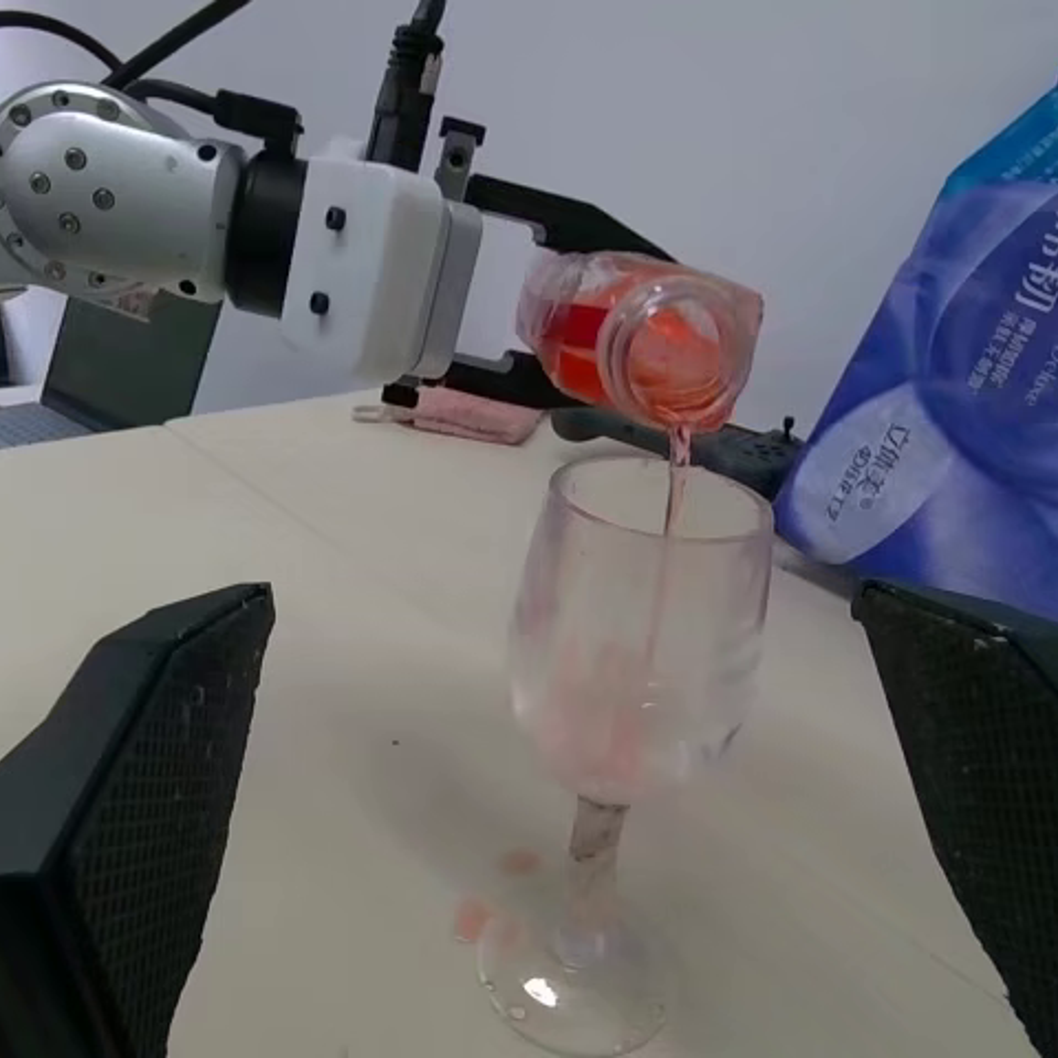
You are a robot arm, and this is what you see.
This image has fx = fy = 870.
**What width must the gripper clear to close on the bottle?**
Close to 41 millimetres.

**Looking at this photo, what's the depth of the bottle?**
I'd estimate 219 millimetres.

